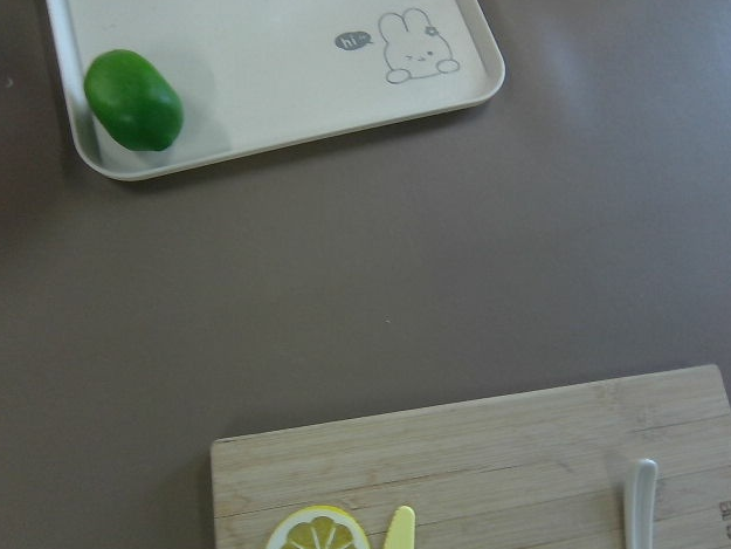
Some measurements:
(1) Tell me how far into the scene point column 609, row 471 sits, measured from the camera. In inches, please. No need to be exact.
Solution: I'd say 13 in.
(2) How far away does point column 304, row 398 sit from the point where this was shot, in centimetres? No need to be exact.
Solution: About 33 cm from the camera.
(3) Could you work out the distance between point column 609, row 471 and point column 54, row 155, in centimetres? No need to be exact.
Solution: That's roughly 41 cm.
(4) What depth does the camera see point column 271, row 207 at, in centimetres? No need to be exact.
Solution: 37 cm, roughly.
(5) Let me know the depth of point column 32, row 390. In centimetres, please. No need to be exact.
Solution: Roughly 31 cm.
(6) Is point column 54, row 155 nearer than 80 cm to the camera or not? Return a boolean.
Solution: true
